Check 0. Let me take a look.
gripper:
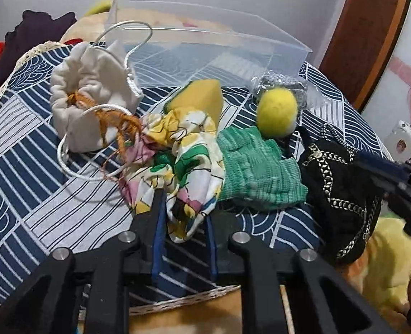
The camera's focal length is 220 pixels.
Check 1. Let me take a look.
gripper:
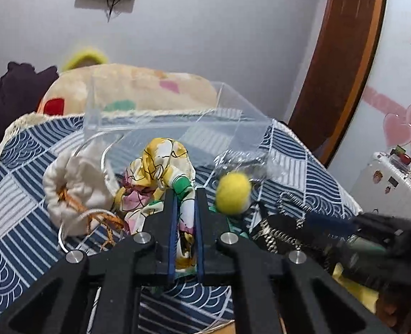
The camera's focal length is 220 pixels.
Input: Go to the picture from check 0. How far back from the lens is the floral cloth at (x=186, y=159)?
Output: About 11.2 centimeters
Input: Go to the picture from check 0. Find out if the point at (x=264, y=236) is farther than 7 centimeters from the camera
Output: Yes
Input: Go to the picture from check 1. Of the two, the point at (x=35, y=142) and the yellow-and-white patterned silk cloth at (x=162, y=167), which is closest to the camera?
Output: The yellow-and-white patterned silk cloth at (x=162, y=167)
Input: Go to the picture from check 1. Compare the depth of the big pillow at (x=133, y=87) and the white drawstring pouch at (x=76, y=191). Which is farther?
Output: The big pillow
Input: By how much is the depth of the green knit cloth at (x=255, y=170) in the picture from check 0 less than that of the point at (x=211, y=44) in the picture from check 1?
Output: 143.9 centimeters
